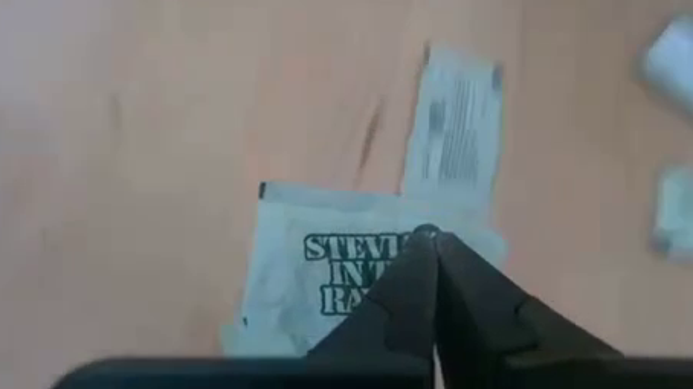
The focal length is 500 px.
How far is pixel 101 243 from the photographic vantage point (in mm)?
161

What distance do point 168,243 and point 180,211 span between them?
1.1 centimetres

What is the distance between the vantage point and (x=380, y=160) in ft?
0.58

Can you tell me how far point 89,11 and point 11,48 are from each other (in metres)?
0.03

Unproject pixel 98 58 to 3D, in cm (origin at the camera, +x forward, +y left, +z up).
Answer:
(17.9, 8.7, 4.8)

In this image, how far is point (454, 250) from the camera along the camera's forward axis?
0.10 m

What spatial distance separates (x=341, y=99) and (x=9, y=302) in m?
0.12

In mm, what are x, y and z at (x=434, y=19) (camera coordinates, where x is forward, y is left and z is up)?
(195, -35, 71)

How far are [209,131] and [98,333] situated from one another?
72mm

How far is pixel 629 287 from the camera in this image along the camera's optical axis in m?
0.17

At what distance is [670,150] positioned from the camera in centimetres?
18.6

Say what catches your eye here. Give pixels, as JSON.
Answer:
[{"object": "sachet", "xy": [335, 276]}]

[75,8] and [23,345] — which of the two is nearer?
[23,345]

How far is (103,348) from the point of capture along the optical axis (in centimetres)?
15.2

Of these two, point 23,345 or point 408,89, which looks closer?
point 23,345

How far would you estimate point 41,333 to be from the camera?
152mm

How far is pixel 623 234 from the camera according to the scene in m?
0.17
